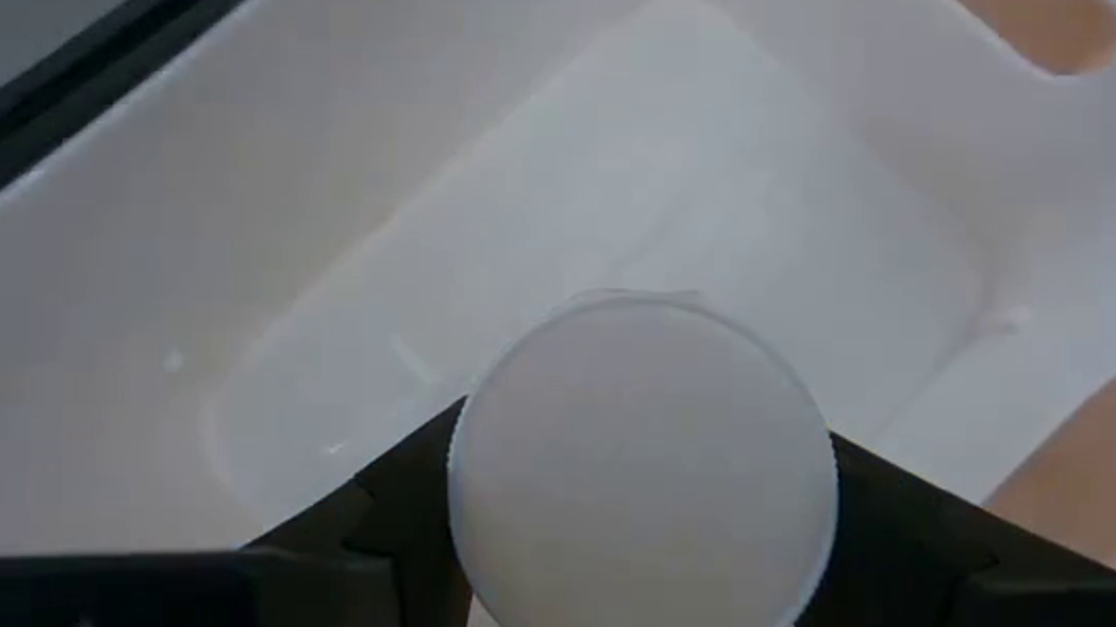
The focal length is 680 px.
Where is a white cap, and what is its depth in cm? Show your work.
Location: (644, 473)
Edges: (450, 489), (837, 489)
Size in the image = 837 - 450 = 387 px
Actual size ≈ 4.2 cm
Distance from the camera = focal length × actual size / size in the image = 680 × 4.2 / 387 = 7.4 cm
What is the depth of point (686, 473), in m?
0.07
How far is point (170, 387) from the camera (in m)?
0.17
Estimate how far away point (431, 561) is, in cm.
6.2
